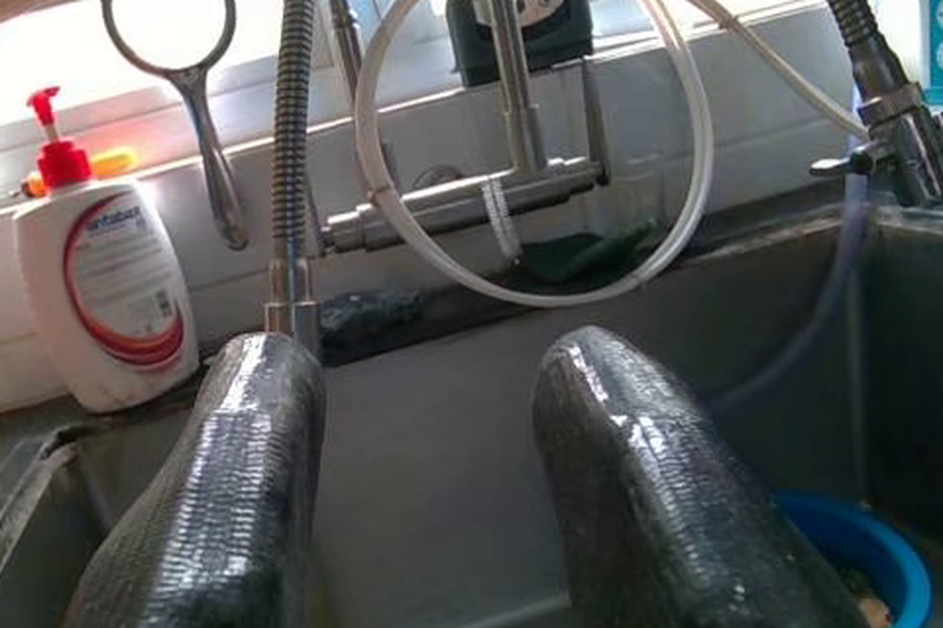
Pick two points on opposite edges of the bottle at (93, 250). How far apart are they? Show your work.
True size ~ 19.2 cm
Edges: (44, 90), (140, 401)
Apparent size = sqrt((140 - 44)**2 + (401 - 90)**2) = 325 px
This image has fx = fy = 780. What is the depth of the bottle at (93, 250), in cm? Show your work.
Depth = focal length * true size / apparent size = 780 * 19.2 / 325 = 46.1 cm
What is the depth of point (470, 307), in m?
0.50
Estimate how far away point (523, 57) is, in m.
0.48
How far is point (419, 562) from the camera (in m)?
0.53
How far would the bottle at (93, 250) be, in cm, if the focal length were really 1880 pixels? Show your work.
Depth = focal length * true size / apparent size = 1880 * 19.2 / 325 = 111.1 cm
